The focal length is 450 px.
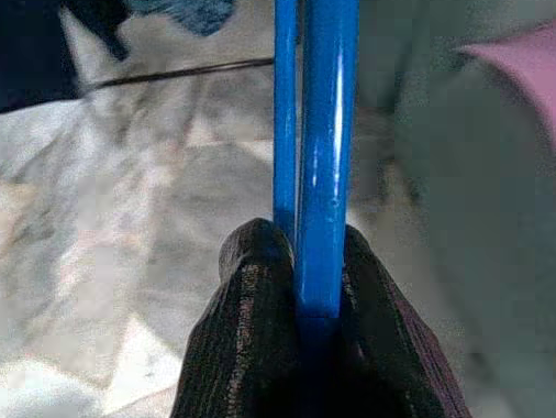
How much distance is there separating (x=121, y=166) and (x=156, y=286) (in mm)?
302

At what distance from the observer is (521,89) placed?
55.2 cm

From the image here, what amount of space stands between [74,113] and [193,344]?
44.60 inches

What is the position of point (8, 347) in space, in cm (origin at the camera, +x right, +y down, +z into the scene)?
(-48.4, 24.7, 76.4)

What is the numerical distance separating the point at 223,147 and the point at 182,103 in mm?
175

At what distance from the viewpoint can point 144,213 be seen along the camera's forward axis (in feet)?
2.996

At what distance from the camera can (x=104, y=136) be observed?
1.020 metres

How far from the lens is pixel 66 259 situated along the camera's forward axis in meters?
0.851

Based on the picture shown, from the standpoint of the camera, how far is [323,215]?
0.201 feet

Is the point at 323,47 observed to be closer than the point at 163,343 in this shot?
Yes

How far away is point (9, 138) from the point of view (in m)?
1.003

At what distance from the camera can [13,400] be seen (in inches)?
28.42

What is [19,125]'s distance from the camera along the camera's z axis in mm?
1028

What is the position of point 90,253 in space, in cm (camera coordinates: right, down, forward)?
(-37.1, 8.8, 85.9)

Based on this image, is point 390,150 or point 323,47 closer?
point 323,47

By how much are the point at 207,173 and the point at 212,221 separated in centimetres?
12.5

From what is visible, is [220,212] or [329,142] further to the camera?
[220,212]

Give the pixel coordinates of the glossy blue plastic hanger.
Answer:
[319, 131]
